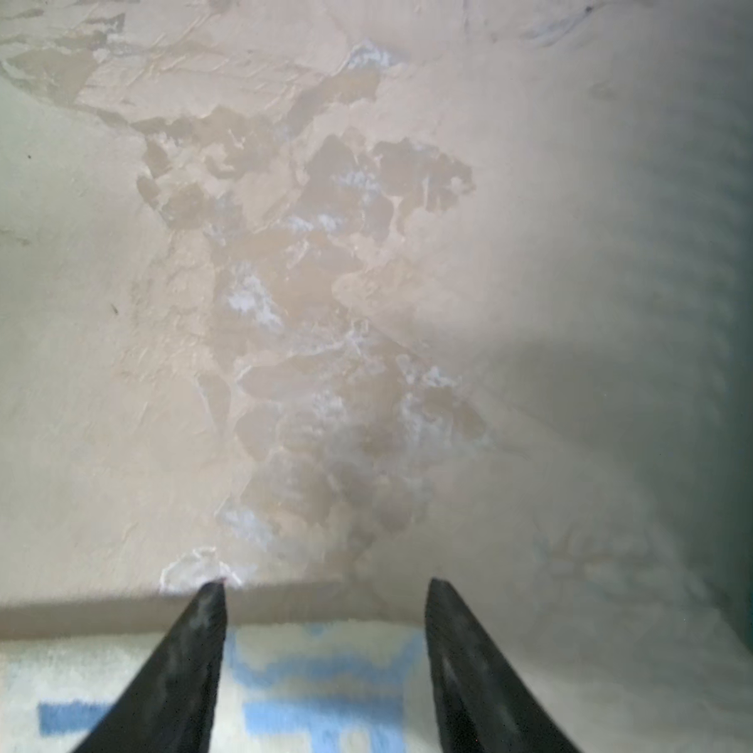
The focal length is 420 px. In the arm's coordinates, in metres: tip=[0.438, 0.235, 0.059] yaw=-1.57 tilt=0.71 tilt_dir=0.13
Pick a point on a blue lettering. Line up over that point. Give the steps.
Blue lettering: pixel (71, 718)
Where the gripper would land: (335, 574)
Error right in the image ≈ -0.080 m
Error up in the image ≈ -0.038 m
Image right, in the arm's axes = (cos(yaw), sin(yaw)) = (cos(-1.57), sin(-1.57)) = (0.001, -1.000)
Image up, in the arm's axes = (-sin(yaw), cos(yaw)) = (1.000, 0.001)
Move = error right × image right + error up × image up = -0.080 × (0.001, -1.000) + (-0.038) × (1.000, 0.001) = (-0.038, 0.080) m
Target = tip + move = (0.438, 0.235) + (-0.038, 0.080) = (0.400, 0.315) m
Length of the move = √((-0.038)² + 0.080²) = 0.089 m
Already lined up (within 0.02 m)? 0.089 ≥ 0.02, so no
